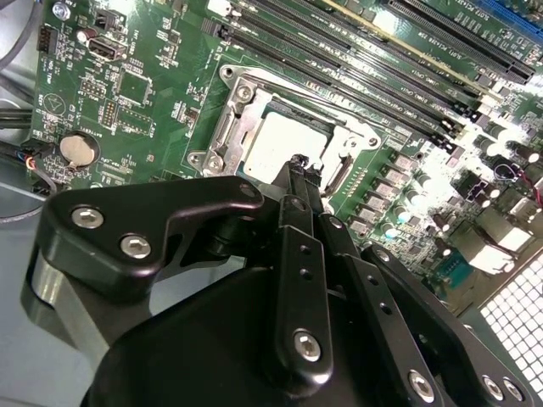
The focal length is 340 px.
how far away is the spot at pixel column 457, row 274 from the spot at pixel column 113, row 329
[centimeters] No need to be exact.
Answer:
25 cm.
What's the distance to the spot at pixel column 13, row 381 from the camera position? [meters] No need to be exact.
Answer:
0.13 m.
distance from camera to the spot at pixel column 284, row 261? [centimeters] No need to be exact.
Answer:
9 cm.
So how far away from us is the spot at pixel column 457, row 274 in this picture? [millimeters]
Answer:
245 mm.
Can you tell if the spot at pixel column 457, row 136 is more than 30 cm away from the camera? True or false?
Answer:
False.
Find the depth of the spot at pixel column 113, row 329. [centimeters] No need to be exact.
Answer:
6 cm.
